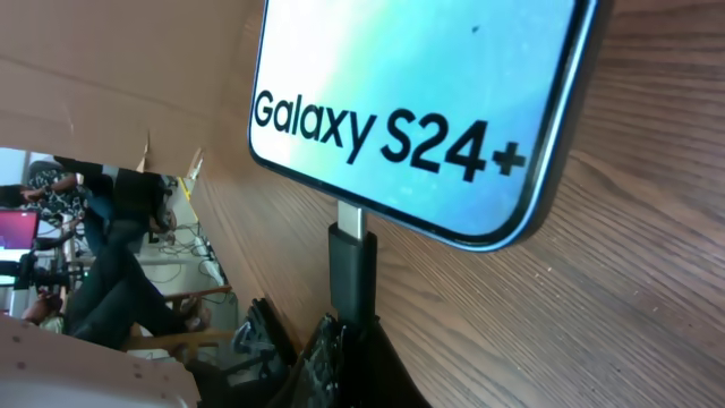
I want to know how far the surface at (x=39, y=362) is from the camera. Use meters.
Approx. 0.233 m
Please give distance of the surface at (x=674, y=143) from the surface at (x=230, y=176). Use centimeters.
Approx. 65.1 cm
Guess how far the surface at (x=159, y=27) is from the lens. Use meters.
Approx. 0.670 m
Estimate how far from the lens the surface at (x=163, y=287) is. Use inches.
Approx. 118.0 in
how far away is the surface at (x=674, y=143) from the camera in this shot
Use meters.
Approx. 0.231 m
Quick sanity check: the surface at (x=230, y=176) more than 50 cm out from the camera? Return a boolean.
True
